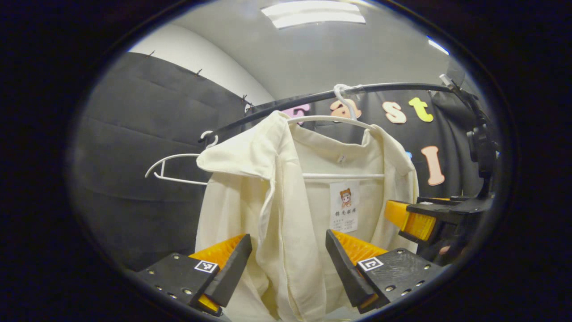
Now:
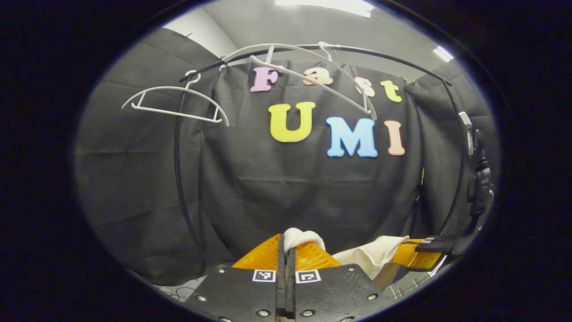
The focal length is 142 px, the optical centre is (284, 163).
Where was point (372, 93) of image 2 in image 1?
[403, 118]
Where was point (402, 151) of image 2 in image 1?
[442, 179]
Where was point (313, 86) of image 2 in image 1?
[341, 123]
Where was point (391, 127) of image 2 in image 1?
[429, 154]
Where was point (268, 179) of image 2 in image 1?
hidden
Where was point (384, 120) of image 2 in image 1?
[420, 148]
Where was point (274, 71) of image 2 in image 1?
[299, 110]
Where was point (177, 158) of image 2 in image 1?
hidden
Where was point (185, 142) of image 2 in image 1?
hidden
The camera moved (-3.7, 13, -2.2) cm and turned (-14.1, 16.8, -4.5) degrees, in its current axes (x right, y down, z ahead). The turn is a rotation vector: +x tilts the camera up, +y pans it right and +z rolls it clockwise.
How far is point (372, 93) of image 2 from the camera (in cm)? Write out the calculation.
Match in image 1: (403, 118)
Lens distortion: too large to triangulate
Depth ≈ 83.8 cm
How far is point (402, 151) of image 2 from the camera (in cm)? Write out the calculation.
Match in image 1: (442, 179)
Lens distortion: too large to triangulate
Depth ≈ 75.4 cm
